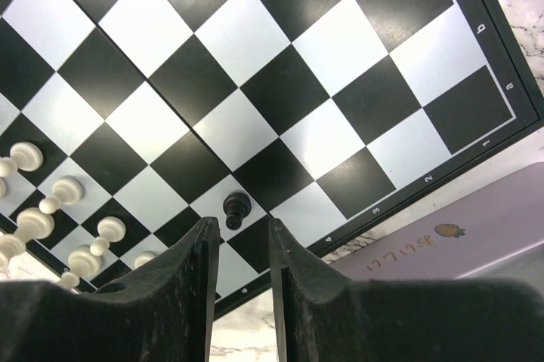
What lateral offset do the fingertips have to make up to be aligned with the board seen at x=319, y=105 in cm? Answer: Maybe 3.7cm to the right.
Determine if the pawn seen at x=24, y=160 is positioned left of the end effector. True or false? Answer: True.
How far ahead, along the approach direction, is the pawn seen at x=24, y=160 from the gripper fingers in cm? Answer: 3.9cm in the pointing direction.
